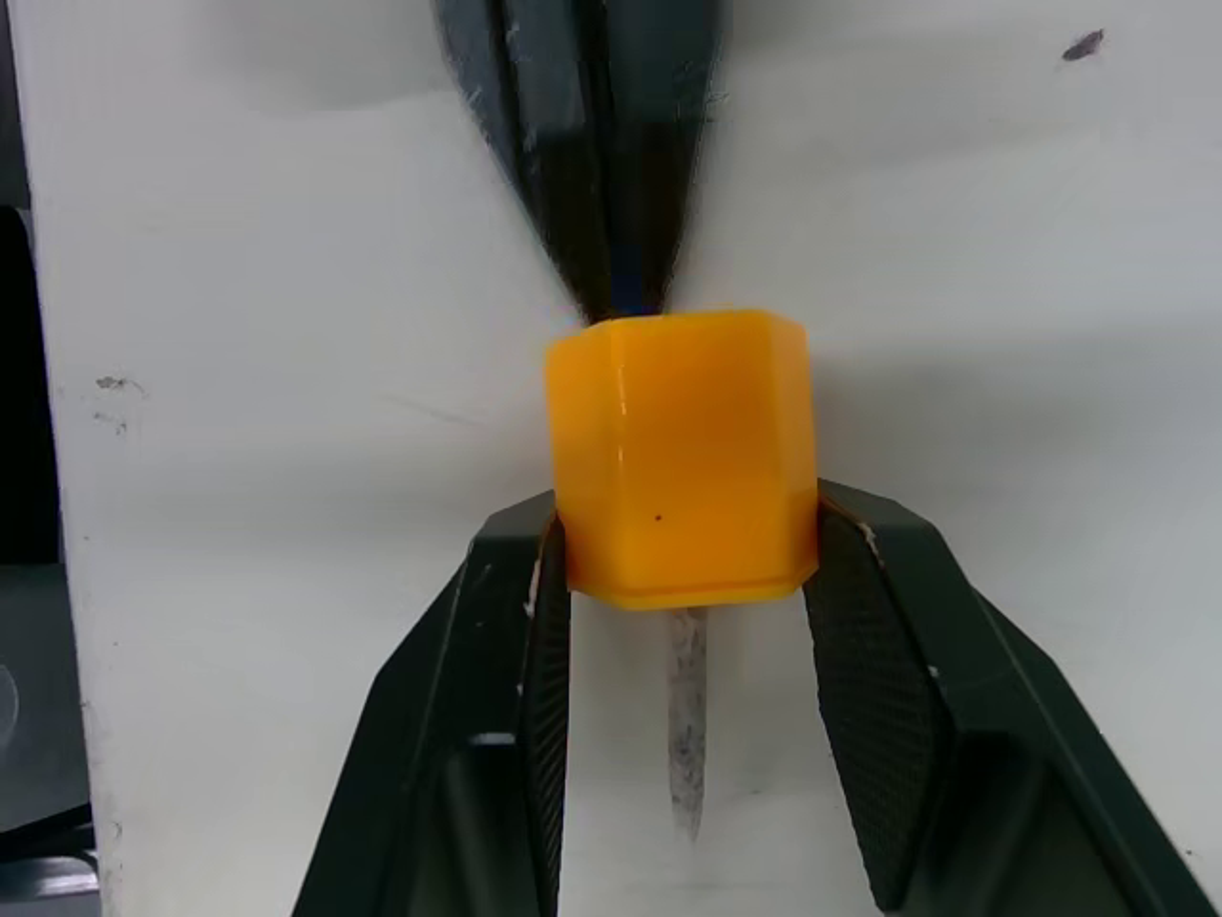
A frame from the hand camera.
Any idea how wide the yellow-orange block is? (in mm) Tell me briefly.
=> Roughly 31 millimetres.
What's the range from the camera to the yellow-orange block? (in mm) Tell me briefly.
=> About 79 millimetres.
